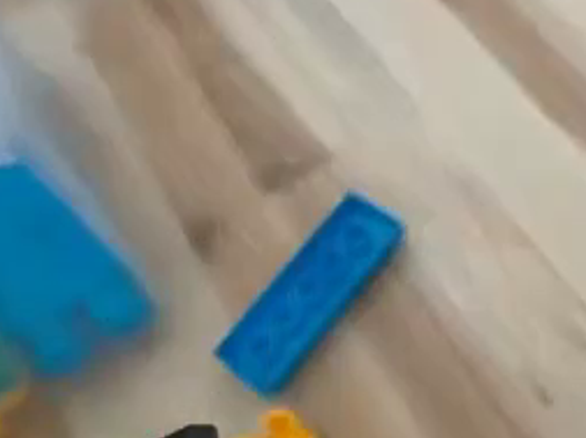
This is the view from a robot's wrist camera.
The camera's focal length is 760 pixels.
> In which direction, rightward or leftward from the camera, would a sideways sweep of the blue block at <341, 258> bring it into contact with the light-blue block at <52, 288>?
Leftward.
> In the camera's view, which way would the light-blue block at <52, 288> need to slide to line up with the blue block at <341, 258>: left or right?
Right.
